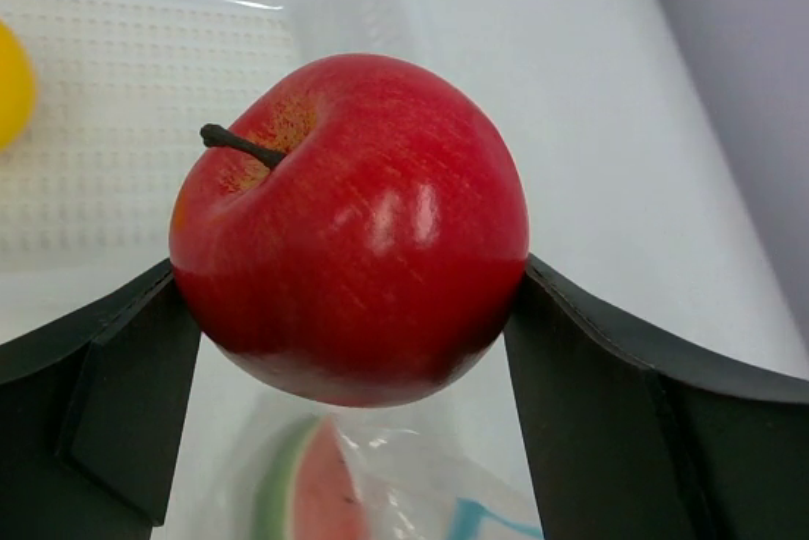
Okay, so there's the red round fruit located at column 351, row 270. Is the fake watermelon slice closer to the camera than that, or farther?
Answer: Farther
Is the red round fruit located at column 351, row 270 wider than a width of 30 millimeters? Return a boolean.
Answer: True
